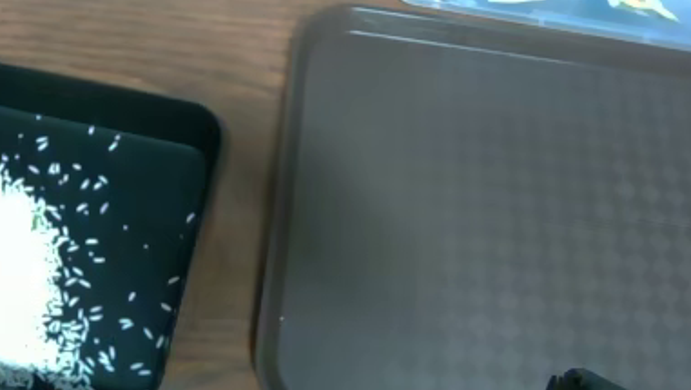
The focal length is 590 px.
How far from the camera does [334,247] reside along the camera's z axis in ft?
1.222

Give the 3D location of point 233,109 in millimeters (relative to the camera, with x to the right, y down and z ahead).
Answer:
(-78, -59, 401)

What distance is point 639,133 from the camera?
454 millimetres

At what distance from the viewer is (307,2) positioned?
451 mm

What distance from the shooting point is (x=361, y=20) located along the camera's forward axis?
44.5cm

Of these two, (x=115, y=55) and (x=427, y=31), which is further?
(x=427, y=31)

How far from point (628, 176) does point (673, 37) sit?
0.130 m

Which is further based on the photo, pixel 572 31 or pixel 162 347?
pixel 572 31

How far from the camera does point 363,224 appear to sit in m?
0.383

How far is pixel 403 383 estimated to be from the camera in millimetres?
348

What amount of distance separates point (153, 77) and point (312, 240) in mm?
161

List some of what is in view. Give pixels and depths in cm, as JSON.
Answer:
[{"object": "black tray", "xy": [9, 75], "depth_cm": 34.0}]

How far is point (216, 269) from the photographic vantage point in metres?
0.354

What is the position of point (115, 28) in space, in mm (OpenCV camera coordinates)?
(-168, -121, 410)

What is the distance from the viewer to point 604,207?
0.422 m

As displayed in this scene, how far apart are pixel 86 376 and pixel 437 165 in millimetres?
258

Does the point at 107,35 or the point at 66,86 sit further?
the point at 107,35

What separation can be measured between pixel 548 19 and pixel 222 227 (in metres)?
0.297
